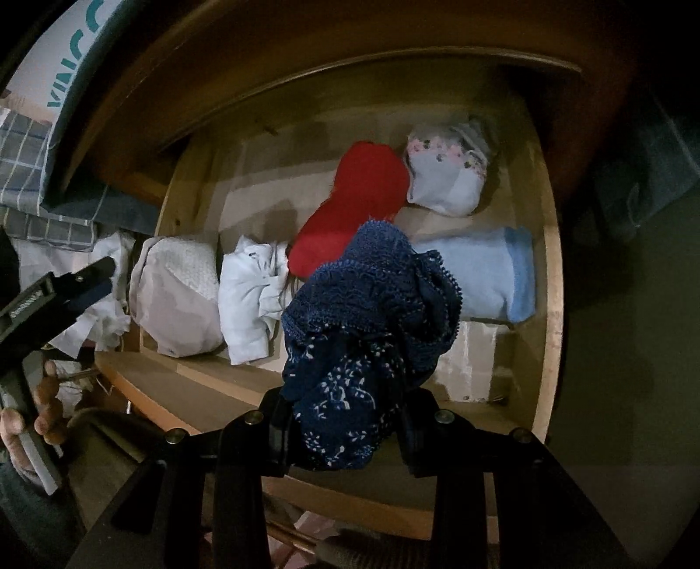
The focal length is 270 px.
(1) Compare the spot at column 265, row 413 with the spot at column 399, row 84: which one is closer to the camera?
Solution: the spot at column 265, row 413
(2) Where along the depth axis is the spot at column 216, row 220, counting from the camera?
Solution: 29.8 cm
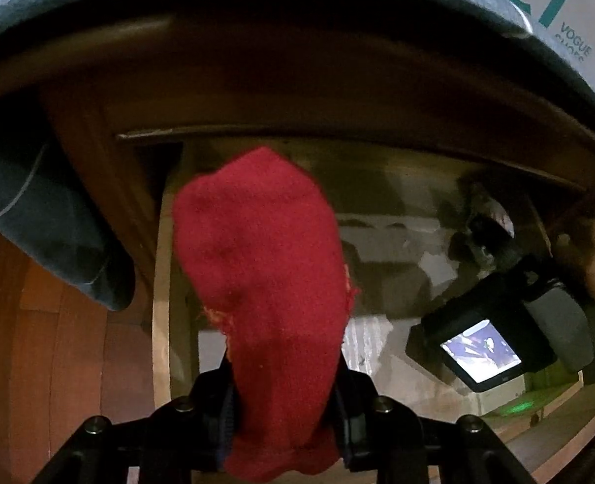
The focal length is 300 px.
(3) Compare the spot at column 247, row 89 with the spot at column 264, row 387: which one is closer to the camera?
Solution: the spot at column 264, row 387
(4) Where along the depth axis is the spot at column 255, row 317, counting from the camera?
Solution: 7.8 cm
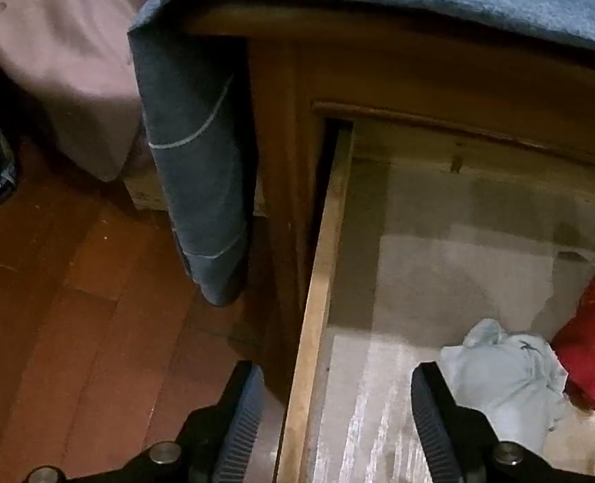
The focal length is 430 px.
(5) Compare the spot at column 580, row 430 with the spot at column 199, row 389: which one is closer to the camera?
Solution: the spot at column 580, row 430
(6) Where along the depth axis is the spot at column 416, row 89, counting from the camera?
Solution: 17.1 cm
